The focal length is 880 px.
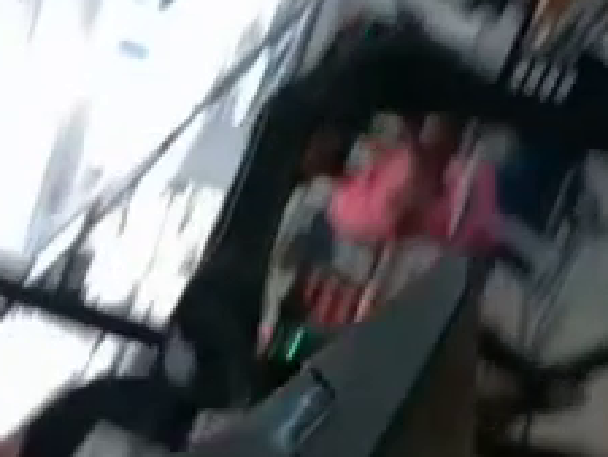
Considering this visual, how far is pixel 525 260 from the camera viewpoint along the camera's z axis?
285.4 cm

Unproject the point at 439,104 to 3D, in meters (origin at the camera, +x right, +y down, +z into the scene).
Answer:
(0.110, -0.101, 0.715)

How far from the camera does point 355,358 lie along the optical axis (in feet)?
0.256

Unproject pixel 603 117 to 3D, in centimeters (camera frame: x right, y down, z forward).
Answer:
(25.8, -9.5, 73.1)

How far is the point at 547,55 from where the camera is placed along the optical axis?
2.338 metres

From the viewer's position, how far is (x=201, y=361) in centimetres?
61.4

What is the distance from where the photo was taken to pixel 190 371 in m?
0.644

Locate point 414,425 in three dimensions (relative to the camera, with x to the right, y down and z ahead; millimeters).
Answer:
(8, 15, 68)

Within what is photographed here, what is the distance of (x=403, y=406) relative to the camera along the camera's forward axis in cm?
6.8

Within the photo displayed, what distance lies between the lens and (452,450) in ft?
0.277

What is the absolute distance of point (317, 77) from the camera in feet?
2.280

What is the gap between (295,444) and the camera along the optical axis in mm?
64
